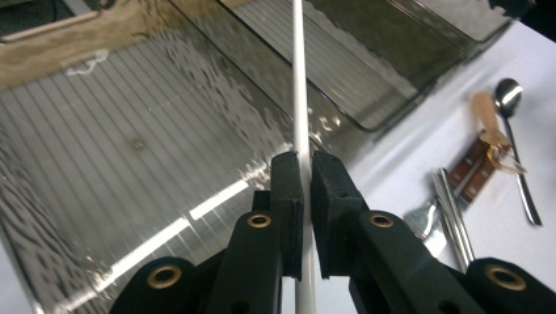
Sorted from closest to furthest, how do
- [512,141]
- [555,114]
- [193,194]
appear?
1. [193,194]
2. [512,141]
3. [555,114]

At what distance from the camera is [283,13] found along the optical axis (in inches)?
14.20

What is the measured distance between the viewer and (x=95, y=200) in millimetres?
211

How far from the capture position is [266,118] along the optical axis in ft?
0.676

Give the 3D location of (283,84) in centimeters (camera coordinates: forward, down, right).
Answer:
(22.7, -5.8, 0.5)

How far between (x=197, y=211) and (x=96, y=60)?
0.185 meters

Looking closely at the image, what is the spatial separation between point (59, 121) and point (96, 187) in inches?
2.89

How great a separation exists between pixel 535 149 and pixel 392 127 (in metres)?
0.175

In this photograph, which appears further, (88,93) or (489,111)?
(489,111)

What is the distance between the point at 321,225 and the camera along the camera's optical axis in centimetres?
8.4

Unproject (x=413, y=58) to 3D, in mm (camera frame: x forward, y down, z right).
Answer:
(308, -108, 148)

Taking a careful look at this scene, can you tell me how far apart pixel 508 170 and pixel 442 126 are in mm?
79

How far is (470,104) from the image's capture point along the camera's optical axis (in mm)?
338

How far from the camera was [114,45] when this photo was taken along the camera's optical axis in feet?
0.933

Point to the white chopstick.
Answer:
(298, 79)

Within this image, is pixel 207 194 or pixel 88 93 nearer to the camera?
pixel 207 194

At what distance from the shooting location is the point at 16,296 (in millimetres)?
176

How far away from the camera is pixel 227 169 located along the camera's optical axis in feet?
0.789
